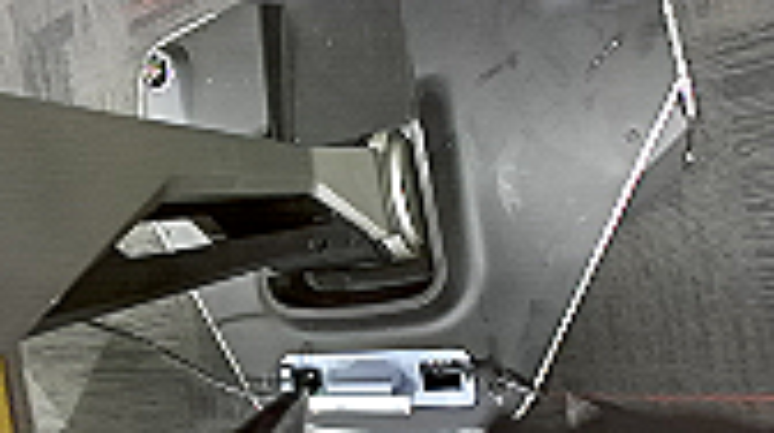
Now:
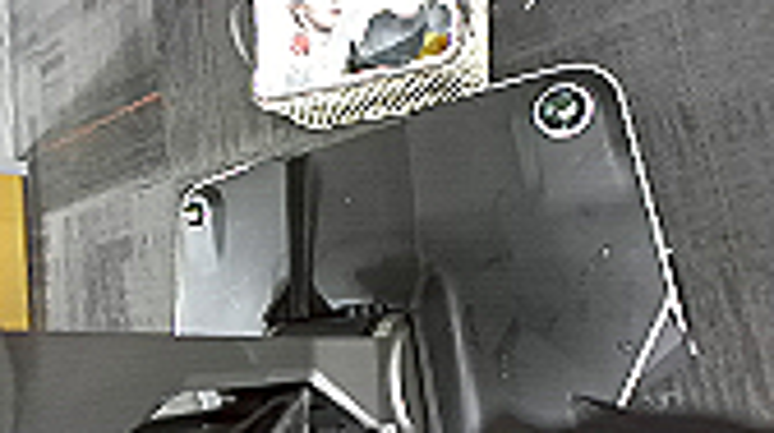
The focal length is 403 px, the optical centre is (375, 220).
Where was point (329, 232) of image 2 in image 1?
[310, 78]
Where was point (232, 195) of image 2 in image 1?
[198, 48]
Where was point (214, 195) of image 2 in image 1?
[177, 51]
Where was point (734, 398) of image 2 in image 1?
[709, 242]
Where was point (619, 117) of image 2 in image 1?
out of view
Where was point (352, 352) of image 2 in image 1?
[348, 155]
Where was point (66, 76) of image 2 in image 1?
out of view
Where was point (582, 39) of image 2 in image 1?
out of view
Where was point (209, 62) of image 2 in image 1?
out of view
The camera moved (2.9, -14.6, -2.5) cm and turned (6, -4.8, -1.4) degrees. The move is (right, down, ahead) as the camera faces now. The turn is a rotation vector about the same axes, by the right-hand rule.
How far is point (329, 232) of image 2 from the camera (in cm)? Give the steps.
Same point in image 1: (310, 78)
Lens distortion: small
Without the rotation = (310, 78) rotated by (-6, 4.8, 1.4) degrees = (349, 124)
Shift in y = 124 - 232 = -108 px
Pixels from centre = 124 - 220 = -96 px
Depth = (focal length * move down - pixels from centre * move ahead) / shift = (403 * (-14.6) - (-96) * (-2.5)) / (-108) = (-5883.8 - 240) / (-108) = -6123.8 / (-108) = 56.7 cm
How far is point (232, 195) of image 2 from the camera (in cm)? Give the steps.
Same point in image 1: (198, 48)
Lens distortion: small
Without the rotation = (198, 48) rotated by (-6, 4.8, 1.4) degrees = (246, 97)
Shift in y = 97 - 195 = -98 px
Pixels from centre = 97 - 220 = -123 px
Depth = (focal length * move down - pixels from centre * move ahead) / shift = (403 * (-14.6) - (-123) * (-2.5)) / (-98) = (-5883.8 - 307.5) / (-98) = -6191.3 / (-98) = 63.2 cm
